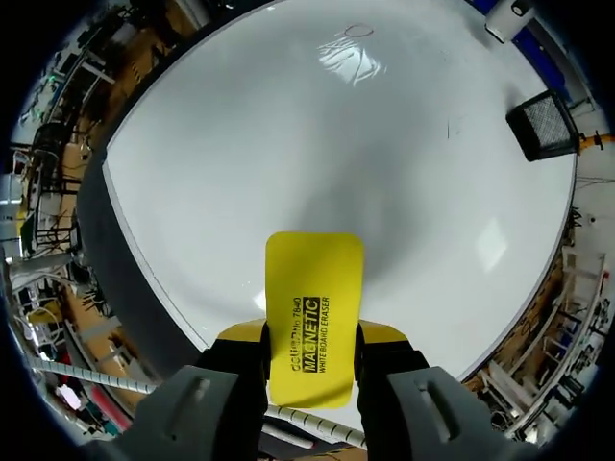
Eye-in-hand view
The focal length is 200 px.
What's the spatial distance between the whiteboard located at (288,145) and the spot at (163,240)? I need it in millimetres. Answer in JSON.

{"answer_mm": 156}

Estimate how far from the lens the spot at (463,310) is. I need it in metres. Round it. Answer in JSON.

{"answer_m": 0.16}

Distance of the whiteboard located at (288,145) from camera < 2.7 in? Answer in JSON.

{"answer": false}

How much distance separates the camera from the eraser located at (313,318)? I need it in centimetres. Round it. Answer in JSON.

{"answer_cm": 9}

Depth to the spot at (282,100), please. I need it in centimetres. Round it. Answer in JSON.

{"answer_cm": 15}

